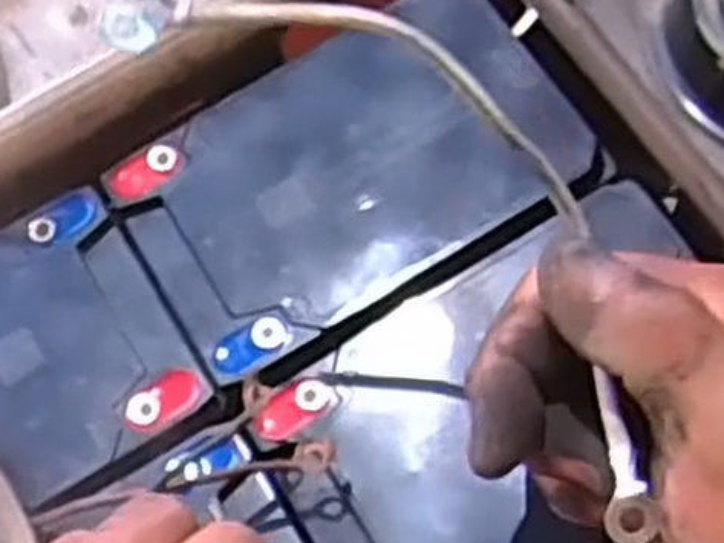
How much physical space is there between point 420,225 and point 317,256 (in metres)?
0.035

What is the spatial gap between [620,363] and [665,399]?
12mm

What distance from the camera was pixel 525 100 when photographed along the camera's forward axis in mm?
407

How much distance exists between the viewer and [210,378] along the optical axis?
1.248ft

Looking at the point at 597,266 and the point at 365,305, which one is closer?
the point at 597,266

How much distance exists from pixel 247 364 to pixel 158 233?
0.060 meters

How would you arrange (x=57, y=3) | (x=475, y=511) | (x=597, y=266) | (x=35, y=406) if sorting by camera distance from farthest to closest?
(x=57, y=3), (x=35, y=406), (x=475, y=511), (x=597, y=266)

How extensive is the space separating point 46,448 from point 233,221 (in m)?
0.095

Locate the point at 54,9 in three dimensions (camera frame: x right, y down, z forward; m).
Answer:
(-0.164, -0.140, 0.660)

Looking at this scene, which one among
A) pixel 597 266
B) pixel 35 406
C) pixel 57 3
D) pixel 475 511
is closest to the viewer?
pixel 597 266

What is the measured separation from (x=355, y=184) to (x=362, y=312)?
4.7 cm

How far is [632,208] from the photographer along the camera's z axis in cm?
38.7

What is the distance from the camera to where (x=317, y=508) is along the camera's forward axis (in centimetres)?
36.7

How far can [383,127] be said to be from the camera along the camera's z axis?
1.343 feet

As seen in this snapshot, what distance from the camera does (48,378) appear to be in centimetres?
39.2

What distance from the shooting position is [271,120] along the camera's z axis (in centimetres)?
41.7

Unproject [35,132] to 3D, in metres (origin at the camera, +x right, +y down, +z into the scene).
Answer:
(-0.108, -0.046, 0.406)

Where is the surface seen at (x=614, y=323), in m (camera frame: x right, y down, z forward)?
(0.053, 0.011, 0.252)

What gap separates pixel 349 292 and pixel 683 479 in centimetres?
15.6

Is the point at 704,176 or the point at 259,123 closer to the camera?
the point at 704,176

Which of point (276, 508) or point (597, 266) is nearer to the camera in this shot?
point (597, 266)

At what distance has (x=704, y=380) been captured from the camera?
0.247 meters

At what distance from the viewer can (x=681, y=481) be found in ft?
0.826
